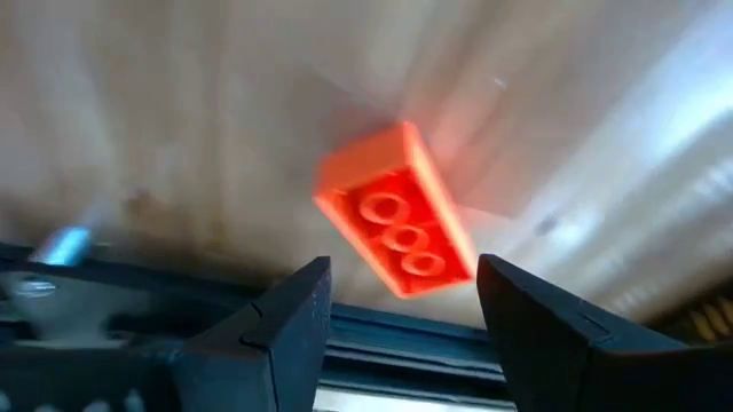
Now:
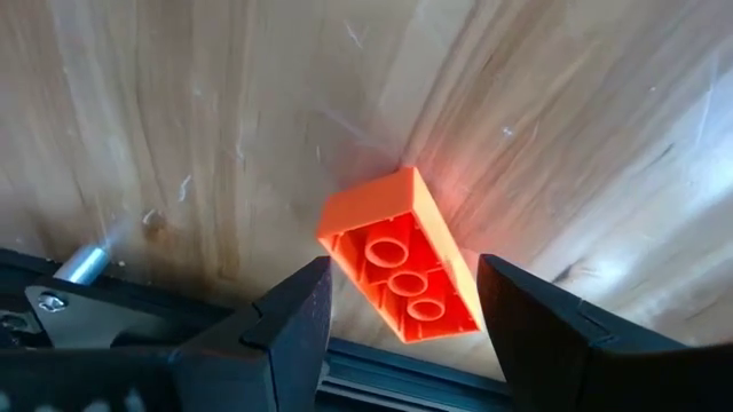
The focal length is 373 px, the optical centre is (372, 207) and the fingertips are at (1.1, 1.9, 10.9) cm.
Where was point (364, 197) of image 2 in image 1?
[360, 154]
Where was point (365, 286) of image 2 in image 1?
[362, 245]
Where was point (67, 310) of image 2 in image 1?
[55, 293]
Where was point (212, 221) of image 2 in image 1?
[199, 192]
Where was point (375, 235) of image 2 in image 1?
[371, 191]
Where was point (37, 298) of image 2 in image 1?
[17, 283]
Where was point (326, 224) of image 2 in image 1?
[321, 185]
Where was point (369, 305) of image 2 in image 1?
[366, 264]
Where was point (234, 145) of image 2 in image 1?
[218, 112]
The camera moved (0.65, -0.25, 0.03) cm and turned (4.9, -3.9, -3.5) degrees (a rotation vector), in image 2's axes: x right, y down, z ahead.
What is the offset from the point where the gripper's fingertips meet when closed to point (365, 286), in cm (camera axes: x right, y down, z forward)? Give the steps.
In image 1: (362, 245)
Lens distortion: small
With the camera's turn undone = (362, 245) rotated by (-4.9, 3.9, 3.5) degrees = (384, 278)
Disparity in x = 384 - 365 = 19 px
Pixels from centre = 384 - 372 = 12 px
Depth = (focal length * move right - pixels from centre * move ahead) / disparity = (373 * 0.65 - 12 * 0.03) / 19 = (242.45 - 0.36) / 19 = 242.09 / 19 = 12.7 cm
Right of the camera = (x - centre x) * depth / focal length = (365 - 372) * 12.7 / 373 = -0.2 cm
Down from the camera = (y - centre y) * depth / focal length = (286 - 207) * 12.7 / 373 = 2.7 cm
From the fingertips = (right, down, depth) - fingertips = (-0.2, 2.7, 12.7) - (1.1, 1.9, 10.9) = (-1.3, 0.8, 1.8) cm
Between the fingers? maybe
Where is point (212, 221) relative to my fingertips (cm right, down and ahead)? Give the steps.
In image 1: (199, 192)
Lens distortion: small
With the camera's turn undone = (199, 192) rotated by (-4.9, 3.9, 3.5) degrees = (229, 214)
Disparity in x = 229 - 212 = 17 px
Pixels from centre = 229 - 372 = -143 px
Depth = (focal length * move right - pixels from centre * move ahead) / disparity = (373 * 0.65 - (-143) * 0.03) / 17 = (242.45 - (-4.29)) / 17 = 246.74 / 17 = 14.5 cm
Right of the camera = (x - centre x) * depth / focal length = (212 - 372) * 14.5 / 373 = -6.2 cm
Down from the camera = (y - centre y) * depth / focal length = (221 - 207) * 14.5 / 373 = 0.5 cm
From the fingertips = (right, down, depth) - fingertips = (-6.2, 0.5, 14.5) - (1.1, 1.9, 10.9) = (-7.3, -1.4, 3.6) cm
Between the fingers? no
